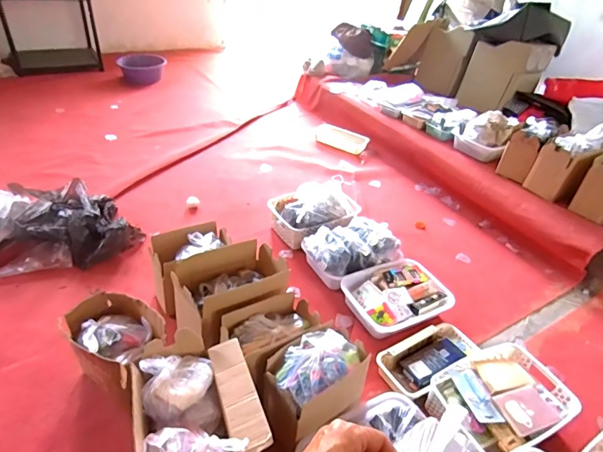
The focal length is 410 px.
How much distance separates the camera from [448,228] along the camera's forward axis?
63.94 inches

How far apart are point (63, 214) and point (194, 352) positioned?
31.77 inches

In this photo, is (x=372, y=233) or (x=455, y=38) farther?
(x=455, y=38)

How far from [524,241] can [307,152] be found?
104.0 cm

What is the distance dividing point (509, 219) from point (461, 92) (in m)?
1.092

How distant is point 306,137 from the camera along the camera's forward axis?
2.202 m

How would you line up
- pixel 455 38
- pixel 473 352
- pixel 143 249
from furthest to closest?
pixel 455 38 > pixel 143 249 > pixel 473 352

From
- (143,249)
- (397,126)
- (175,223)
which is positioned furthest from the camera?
(397,126)

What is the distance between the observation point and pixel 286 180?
1789mm

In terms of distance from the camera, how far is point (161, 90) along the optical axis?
2634mm

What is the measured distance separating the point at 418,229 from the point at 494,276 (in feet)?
1.032

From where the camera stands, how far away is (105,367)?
775 millimetres

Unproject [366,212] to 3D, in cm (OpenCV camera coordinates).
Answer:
(25.4, -5.4, 164.5)

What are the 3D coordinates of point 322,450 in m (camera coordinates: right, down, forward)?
(0.016, 0.181, 0.331)

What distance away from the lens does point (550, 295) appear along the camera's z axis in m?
1.362

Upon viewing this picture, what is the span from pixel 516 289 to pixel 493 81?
1.322m

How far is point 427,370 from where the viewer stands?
39.29 inches

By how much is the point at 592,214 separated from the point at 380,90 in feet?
3.883

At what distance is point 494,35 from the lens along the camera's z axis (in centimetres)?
223.5

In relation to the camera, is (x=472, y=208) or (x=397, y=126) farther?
(x=397, y=126)

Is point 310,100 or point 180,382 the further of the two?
point 310,100

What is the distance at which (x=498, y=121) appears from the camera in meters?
1.745

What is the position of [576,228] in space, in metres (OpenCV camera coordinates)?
(0.911, 0.008, 1.409)
